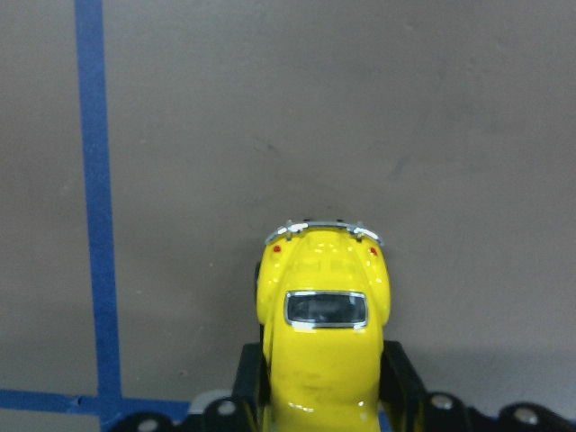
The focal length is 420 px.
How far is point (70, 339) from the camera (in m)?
0.176
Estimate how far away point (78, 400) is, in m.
0.182
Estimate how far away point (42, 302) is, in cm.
17.3
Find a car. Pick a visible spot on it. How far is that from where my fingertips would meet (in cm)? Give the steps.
Where the fingertips would meet: at (321, 369), depth ≈ 16.0 cm
Car: at (322, 285), depth ≈ 13.6 cm
Forward = object depth − fingertip depth = 13.6 − 16.0 = -2.4 cm
Right of the fingertips ≈ -0.1 cm
Down from the fingertips ≈ -3.6 cm
Distance = √(forward² + right² + down²) = √((-2.4)² + (-0.1)² + (-3.6)²) = 4.3 cm
